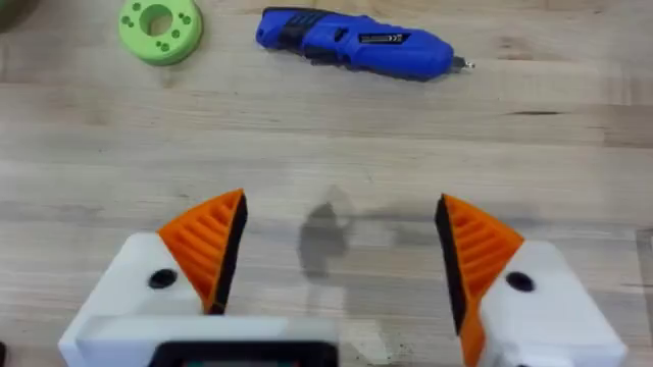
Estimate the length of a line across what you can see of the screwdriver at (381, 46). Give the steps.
True span ≈ 22.2 cm
Edges: (258, 26), (464, 61)
Span in the image = √((464 − 258)² + (61 − 26)²) = 209 px
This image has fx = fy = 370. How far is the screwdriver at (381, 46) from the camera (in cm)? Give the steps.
Distance from the camera = focal length × true span ÷ span in the image = 370 × 22.2 ÷ 209 = 39.3 cm
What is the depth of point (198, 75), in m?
0.423
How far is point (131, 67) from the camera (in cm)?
42.9
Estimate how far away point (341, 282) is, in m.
0.389
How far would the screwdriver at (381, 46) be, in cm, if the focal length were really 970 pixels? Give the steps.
Distance from the camera = focal length × true span ÷ span in the image = 970 × 22.2 ÷ 209 = 103.0 cm
